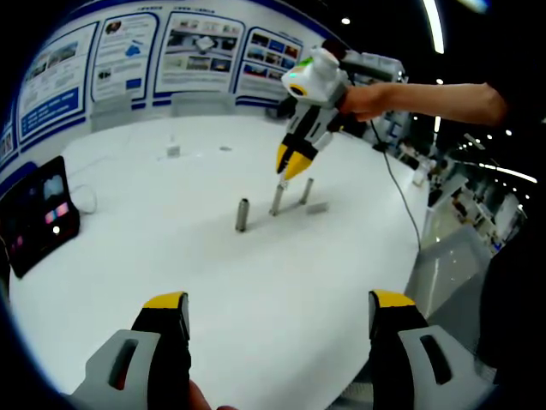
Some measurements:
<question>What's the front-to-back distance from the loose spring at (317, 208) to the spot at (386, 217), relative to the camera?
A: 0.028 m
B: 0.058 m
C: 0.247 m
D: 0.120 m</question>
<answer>B</answer>
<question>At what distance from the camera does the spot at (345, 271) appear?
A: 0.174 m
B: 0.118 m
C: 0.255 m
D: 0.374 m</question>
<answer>C</answer>
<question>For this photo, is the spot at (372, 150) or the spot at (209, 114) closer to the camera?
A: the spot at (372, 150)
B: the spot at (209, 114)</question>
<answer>B</answer>
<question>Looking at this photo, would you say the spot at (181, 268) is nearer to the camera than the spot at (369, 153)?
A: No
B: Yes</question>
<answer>B</answer>
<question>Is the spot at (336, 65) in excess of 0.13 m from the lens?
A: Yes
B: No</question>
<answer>A</answer>
